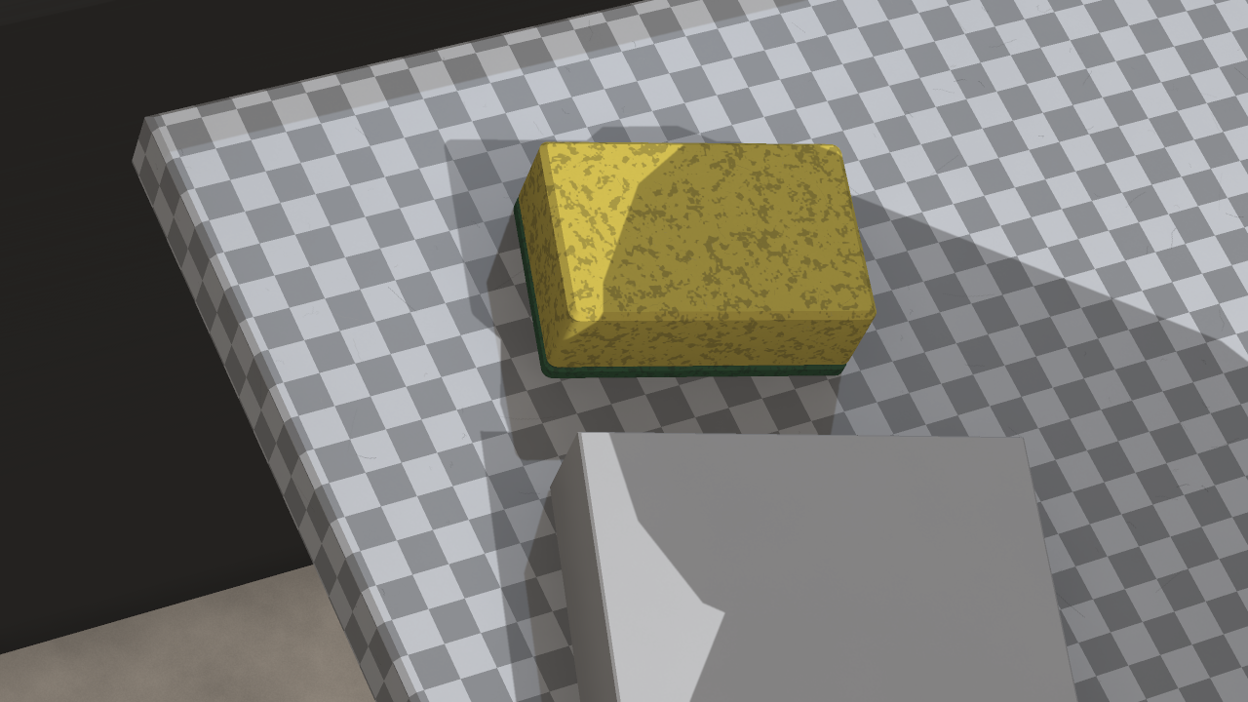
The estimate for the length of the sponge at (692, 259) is 0.1m.
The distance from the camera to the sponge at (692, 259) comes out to 1.3m.
